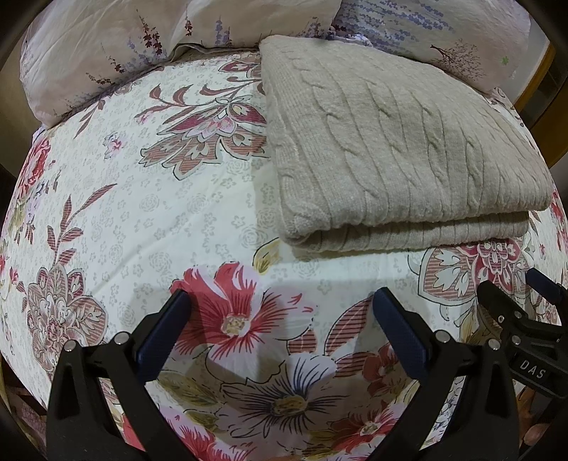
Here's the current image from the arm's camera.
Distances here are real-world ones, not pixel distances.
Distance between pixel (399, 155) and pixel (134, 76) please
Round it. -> approx. 33 centimeters
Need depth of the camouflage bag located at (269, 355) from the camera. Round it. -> I don't see any camouflage bag in this image.
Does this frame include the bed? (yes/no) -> yes
